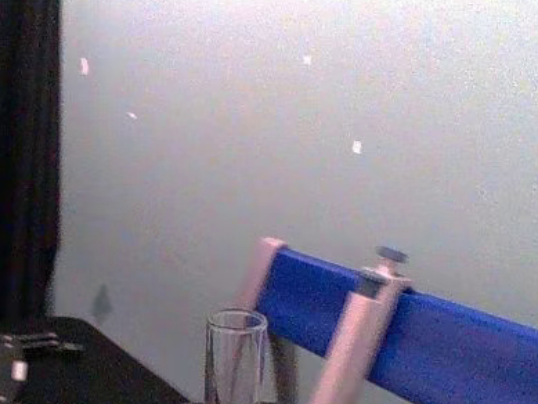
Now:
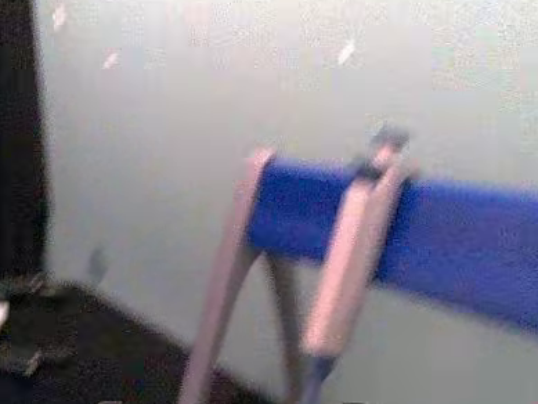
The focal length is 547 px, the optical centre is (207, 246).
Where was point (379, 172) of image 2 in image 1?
[379, 284]
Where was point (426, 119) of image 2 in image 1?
[426, 221]
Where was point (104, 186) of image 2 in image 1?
[116, 233]
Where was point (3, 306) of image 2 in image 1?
[22, 365]
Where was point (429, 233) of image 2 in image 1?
[421, 344]
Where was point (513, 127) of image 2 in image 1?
[504, 242]
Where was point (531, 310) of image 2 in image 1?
out of view
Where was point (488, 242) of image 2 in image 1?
[474, 362]
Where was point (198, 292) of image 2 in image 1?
[200, 348]
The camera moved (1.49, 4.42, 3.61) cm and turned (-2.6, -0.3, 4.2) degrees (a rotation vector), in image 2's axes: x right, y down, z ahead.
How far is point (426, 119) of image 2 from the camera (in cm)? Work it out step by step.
Same point in image 1: (426, 221)
Lens distortion: small
Corrected for the turn = (426, 221) rotated by (2.6, 0.3, -4.2) degrees = (427, 180)
Shift in y = 180 - 119 = 61 px
Pixels from centre = 180 - 246 = -66 px
Depth = (focal length * move down - pixels from centre * move ahead) / shift = (547 * 4.42 - (-66) * 3.61) / 61 = (2417.74 - (-238.26)) / 61 = 2656 / 61 = 43.5 cm
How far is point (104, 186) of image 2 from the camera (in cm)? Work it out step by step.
Same point in image 1: (116, 233)
Lens distortion: small
Corrected for the turn = (116, 233) rotated by (2.6, 0.3, -4.2) degrees = (117, 215)
Shift in y = 215 - 186 = 29 px
Pixels from centre = 215 - 246 = -31 px
Depth = (focal length * move down - pixels from centre * move ahead) / shift = (547 * 4.42 - (-31) * 3.61) / 29 = (2417.74 - (-111.91)) / 29 = 2529.65 / 29 = 87.2 cm
